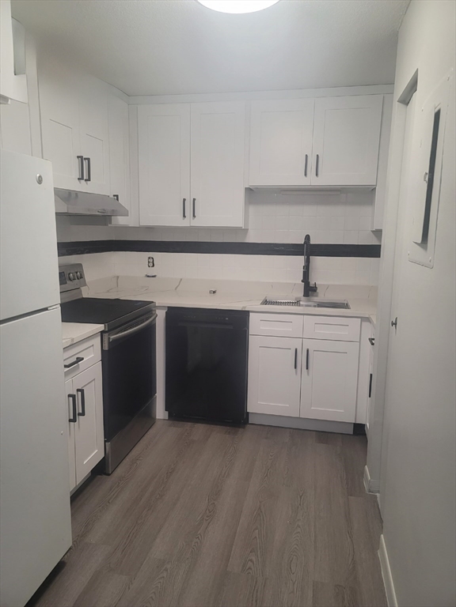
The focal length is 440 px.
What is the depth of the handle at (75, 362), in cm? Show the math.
Edge pixels: (64, 367), (83, 357)
Physical size ≈ 10.9 cm
Size in pixels = √((83 - 64)² + (367 - 357)²) = 21 px
Depth = focal length × physical size / size in pixels = 440 × 10.9 / 21 = 228.4 cm
